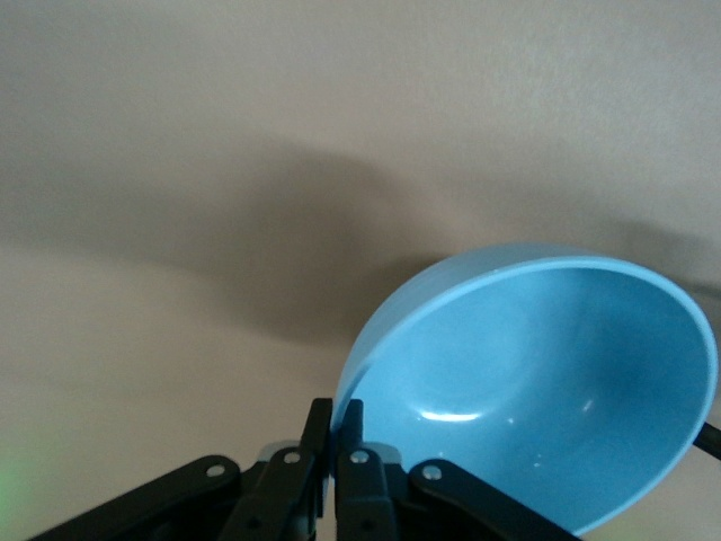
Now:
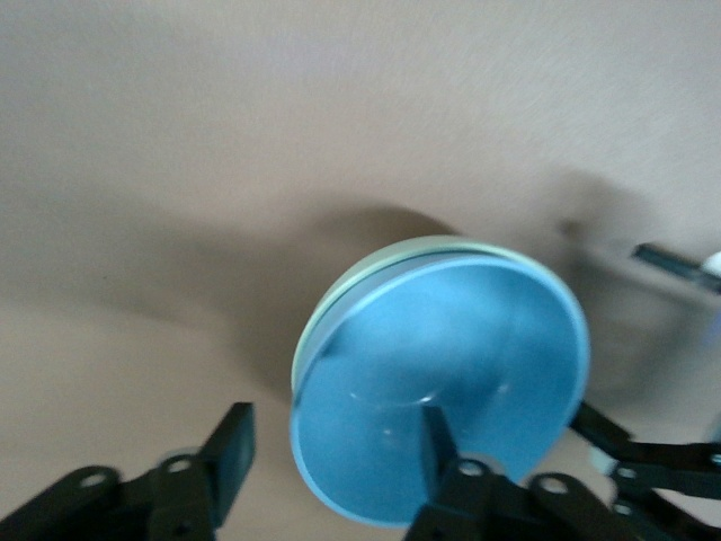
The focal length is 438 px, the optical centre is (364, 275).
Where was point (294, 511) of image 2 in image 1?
hidden
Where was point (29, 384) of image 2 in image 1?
[202, 399]
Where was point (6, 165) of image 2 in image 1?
[194, 254]
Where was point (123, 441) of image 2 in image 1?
[265, 436]
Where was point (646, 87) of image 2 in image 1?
[651, 161]
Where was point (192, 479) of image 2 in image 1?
on the gripper
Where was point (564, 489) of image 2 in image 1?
on the gripper
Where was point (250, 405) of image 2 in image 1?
on the gripper
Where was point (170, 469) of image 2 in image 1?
on the gripper
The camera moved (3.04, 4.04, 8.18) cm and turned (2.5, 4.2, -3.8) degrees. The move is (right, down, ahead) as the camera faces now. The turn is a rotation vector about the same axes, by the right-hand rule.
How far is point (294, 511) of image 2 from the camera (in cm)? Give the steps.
In image 1: hidden, so can't triangulate
Depth by eye ~ 30.3 cm
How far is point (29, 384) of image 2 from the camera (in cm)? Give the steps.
In image 1: (202, 399)
Lens distortion: small
Without the rotation = (202, 399) rotated by (-2.5, -4.2, 3.8) degrees = (153, 412)
Parallax in x = 153 - 29 = 124 px
Pixels from centre = 153 - 364 = -211 px
Depth = (focal length * move right - pixels from centre * move ahead) / parallax = (438 * 3.04 - (-211) * 8.18) / 124 = (1331.52 - (-1725.98)) / 124 = 3057.5 / 124 = 24.7 cm
